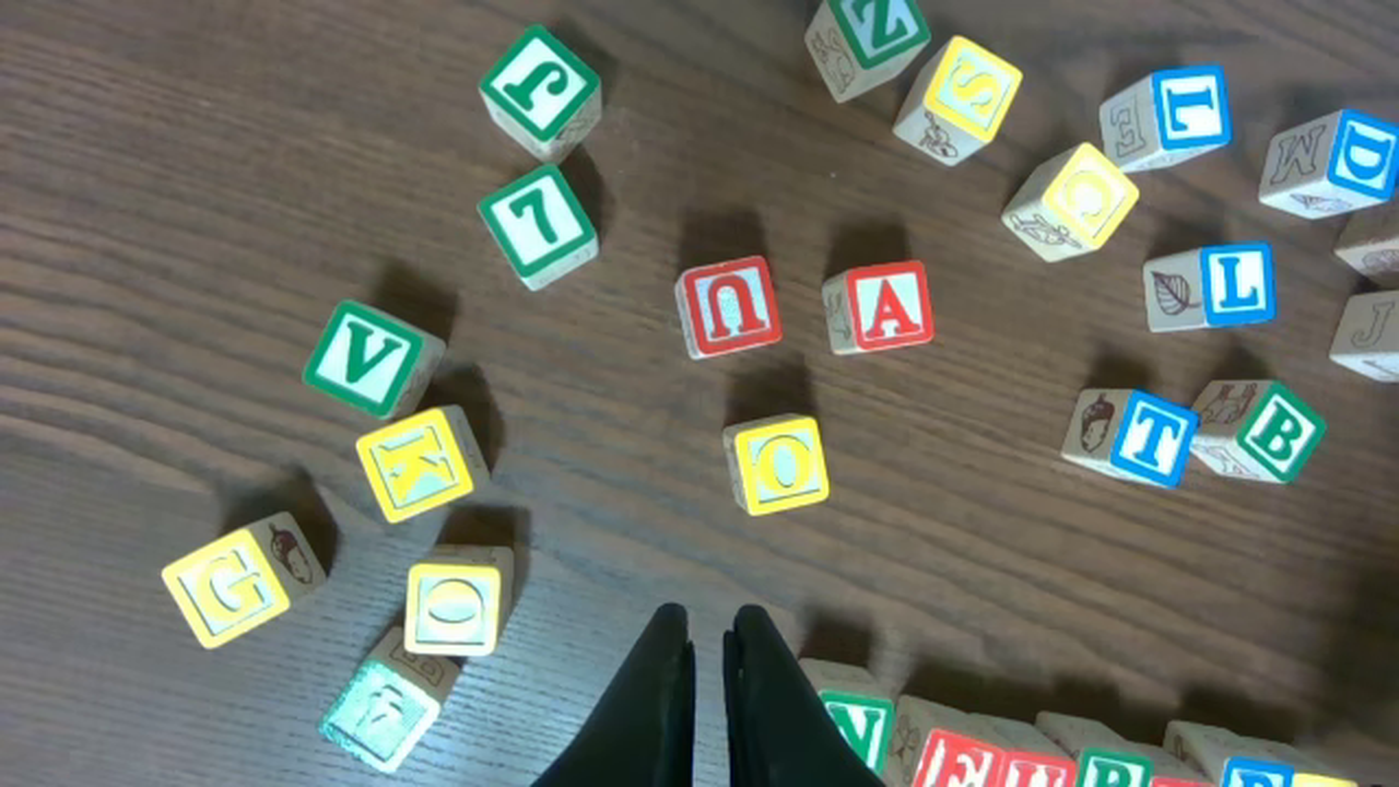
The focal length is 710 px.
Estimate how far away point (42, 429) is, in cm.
24.5
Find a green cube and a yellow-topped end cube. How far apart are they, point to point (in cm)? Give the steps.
Green cube: at (532, 210), depth: about 23.6 cm
Yellow-topped end cube: at (464, 578), depth: about 23.4 cm
Offset in the image plane: about 12.4 cm
Depth offset = 23.6 - 23.4 = 0.2 cm
Total distance = sqrt(offset in the image plane^2 + depth offset^2) = sqrt(12.4^2 + 0.2^2) = 12.4 cm
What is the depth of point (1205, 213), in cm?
29.9
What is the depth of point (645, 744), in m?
0.060
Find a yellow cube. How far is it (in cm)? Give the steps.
Location: (774, 451)
Edges: (730, 473), (822, 455)
Apparent span = sqrt((822 - 730)^2 + (473 - 455)^2) = 94 px
Real span: about 3.3 cm
Depth = focal length * real span / apparent span = 710 * 3.3 / 94 = 24.9 cm
